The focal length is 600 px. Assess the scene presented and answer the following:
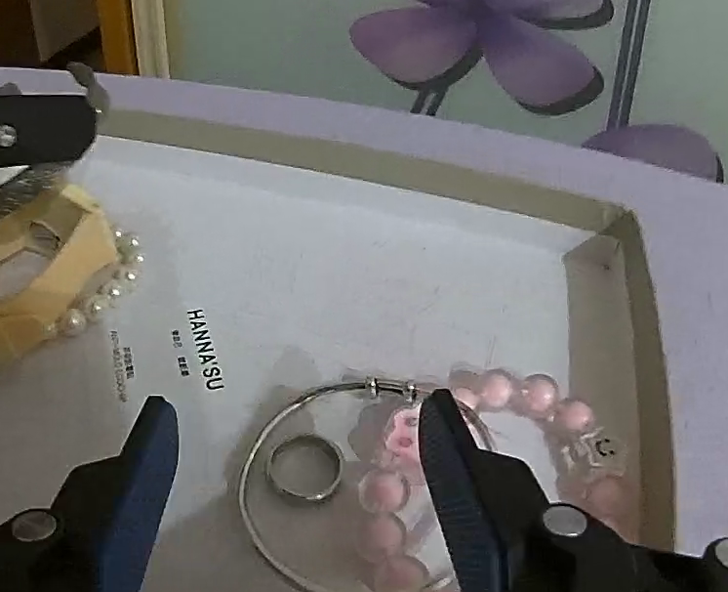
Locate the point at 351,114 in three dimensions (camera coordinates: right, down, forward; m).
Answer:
(-0.005, -0.090, 0.291)

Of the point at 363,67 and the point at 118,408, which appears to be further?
the point at 363,67

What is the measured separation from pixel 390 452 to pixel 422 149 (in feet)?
0.558

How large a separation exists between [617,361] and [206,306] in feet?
0.450

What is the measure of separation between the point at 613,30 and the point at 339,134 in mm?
397

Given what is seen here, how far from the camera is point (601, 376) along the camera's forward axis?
0.593ft

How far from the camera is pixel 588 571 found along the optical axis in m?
0.070

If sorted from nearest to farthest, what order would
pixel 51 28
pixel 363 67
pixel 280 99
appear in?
pixel 280 99
pixel 363 67
pixel 51 28

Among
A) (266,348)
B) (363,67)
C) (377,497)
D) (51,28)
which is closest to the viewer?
(377,497)

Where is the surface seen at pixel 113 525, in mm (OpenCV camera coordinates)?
(-35, 33, 76)

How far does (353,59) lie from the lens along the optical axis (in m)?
0.606

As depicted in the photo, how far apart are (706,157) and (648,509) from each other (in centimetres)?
58.0

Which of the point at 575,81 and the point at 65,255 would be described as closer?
the point at 65,255

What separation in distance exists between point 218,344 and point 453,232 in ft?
0.328

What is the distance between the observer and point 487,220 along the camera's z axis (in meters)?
0.227

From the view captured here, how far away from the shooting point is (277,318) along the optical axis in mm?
193

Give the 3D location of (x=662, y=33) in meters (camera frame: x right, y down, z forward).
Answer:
(0.305, -0.252, 0.505)

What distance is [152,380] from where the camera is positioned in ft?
0.562

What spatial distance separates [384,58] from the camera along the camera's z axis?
0.597m

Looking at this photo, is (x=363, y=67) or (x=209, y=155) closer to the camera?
(x=209, y=155)

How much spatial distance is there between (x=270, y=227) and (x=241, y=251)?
0.69 inches

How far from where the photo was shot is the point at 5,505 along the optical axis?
0.443 ft

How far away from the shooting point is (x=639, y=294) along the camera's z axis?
0.188 m
